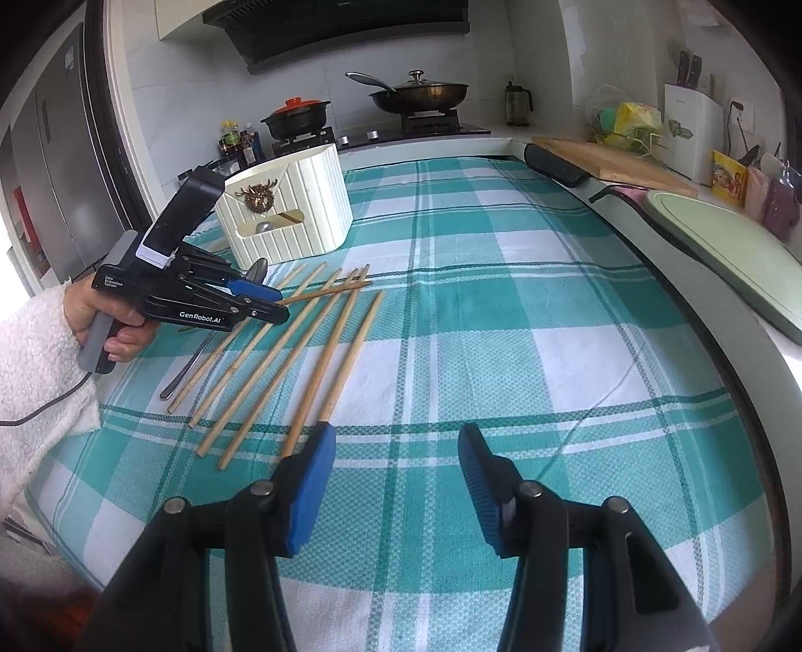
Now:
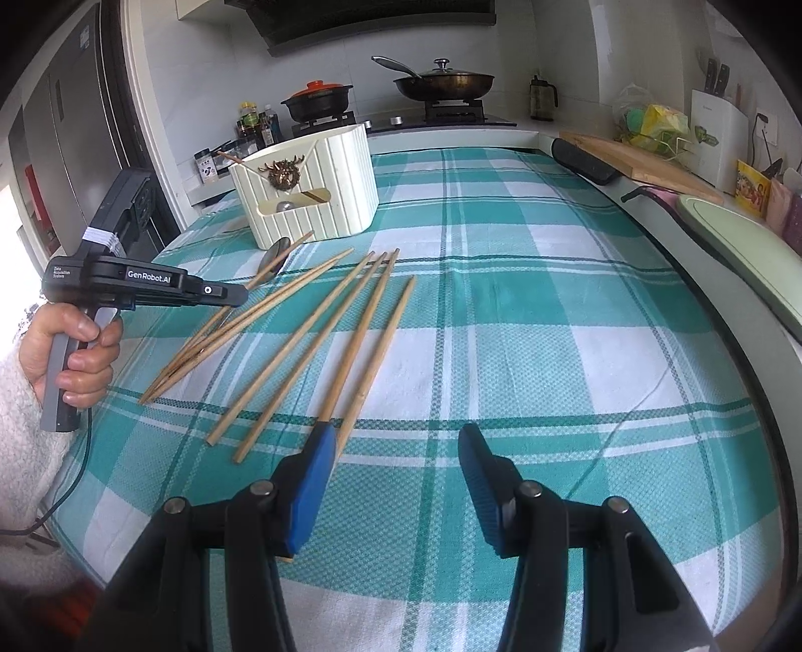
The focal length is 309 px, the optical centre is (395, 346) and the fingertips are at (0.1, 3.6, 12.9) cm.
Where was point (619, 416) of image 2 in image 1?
[579, 414]
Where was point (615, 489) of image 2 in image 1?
[575, 484]
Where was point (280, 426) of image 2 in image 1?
[259, 435]
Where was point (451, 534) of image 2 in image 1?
[412, 529]
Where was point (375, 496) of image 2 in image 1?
[342, 495]
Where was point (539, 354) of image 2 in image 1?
[498, 358]
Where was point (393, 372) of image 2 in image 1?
[359, 382]
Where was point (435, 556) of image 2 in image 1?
[397, 549]
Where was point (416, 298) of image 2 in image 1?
[383, 312]
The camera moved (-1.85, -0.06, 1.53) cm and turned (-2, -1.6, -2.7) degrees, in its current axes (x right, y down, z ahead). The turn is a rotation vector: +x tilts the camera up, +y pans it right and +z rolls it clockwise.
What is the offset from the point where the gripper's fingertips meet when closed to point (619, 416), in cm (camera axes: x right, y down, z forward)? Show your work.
Same point in image 1: (579, 414)
Lens distortion: too large to triangulate
Depth by eye ≈ 14.8 cm
Right of the camera ≈ 13.6 cm
Down from the camera ≈ 4.2 cm
From the fingertips = (right, down, depth) - fingertips = (13.6, 4.2, 14.8) - (0.1, 3.6, 12.9) = (13.5, 0.6, 1.9) cm
Between the fingers? no
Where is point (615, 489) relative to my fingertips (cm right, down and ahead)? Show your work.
Same point in image 1: (575, 484)
Lens distortion: too large to triangulate
Depth by eye ≈ 12.0 cm
Right of the camera ≈ 11.7 cm
Down from the camera ≈ 7.6 cm
From the fingertips = (right, down, depth) - fingertips = (11.7, 7.6, 12.0) - (0.1, 3.6, 12.9) = (11.6, 4.0, -0.9) cm
Between the fingers? no
